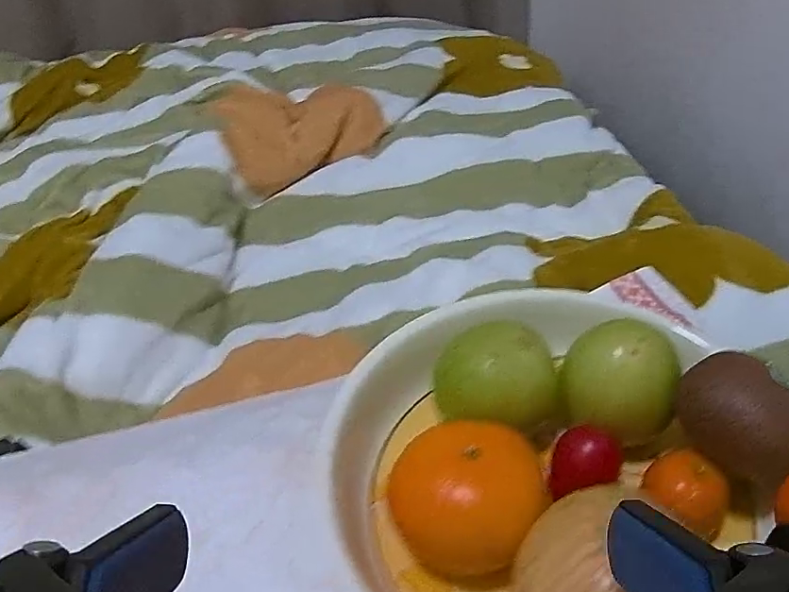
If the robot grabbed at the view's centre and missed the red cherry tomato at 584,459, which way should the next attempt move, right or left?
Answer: right
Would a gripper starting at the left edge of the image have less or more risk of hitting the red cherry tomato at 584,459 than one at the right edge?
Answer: less
